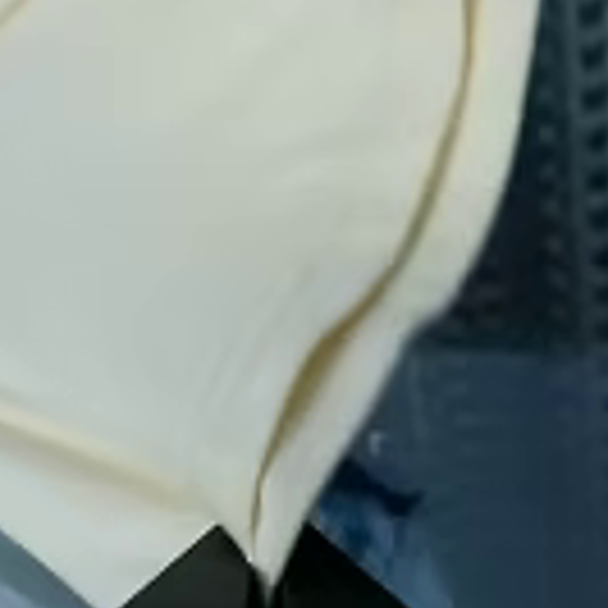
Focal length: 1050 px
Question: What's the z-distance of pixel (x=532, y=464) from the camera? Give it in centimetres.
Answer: 29.6 centimetres

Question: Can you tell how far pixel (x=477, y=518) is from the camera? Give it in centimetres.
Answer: 31.9 centimetres

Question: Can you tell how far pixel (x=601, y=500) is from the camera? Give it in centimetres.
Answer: 27.9 centimetres

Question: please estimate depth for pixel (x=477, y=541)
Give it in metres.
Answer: 0.321 metres

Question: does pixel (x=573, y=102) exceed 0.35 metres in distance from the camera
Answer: no

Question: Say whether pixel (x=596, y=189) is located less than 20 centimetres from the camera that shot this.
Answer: no

